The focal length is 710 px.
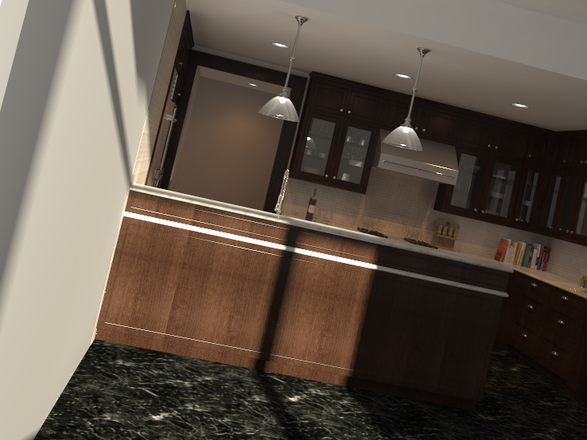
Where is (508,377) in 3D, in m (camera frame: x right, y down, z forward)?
(2.02, 1.46, 6.85)

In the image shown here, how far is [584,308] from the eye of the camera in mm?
6664

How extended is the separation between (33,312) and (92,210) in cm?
90

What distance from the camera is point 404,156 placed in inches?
313

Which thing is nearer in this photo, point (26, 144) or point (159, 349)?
point (26, 144)

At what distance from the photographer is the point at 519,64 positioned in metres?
5.16

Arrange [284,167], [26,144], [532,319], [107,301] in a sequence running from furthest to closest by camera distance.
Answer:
[284,167]
[532,319]
[107,301]
[26,144]

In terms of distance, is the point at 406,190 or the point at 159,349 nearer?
the point at 159,349

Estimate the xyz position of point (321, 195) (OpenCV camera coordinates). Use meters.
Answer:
(0.34, -0.29, 8.46)

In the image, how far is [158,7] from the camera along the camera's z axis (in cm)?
395

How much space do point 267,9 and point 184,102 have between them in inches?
123

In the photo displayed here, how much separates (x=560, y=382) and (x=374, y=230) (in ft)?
8.75

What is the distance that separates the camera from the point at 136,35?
337cm

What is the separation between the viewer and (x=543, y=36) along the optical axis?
511 centimetres

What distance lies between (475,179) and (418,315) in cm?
351

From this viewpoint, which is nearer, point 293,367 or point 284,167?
point 293,367

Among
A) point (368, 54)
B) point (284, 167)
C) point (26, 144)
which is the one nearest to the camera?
point (26, 144)

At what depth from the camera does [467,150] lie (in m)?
8.30

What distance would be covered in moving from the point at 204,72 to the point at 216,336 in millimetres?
6584

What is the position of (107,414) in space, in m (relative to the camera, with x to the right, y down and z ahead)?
(-0.97, 1.00, 3.88)

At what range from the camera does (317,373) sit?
532 cm

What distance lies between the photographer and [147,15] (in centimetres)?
359

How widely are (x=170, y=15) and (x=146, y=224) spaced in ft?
4.75
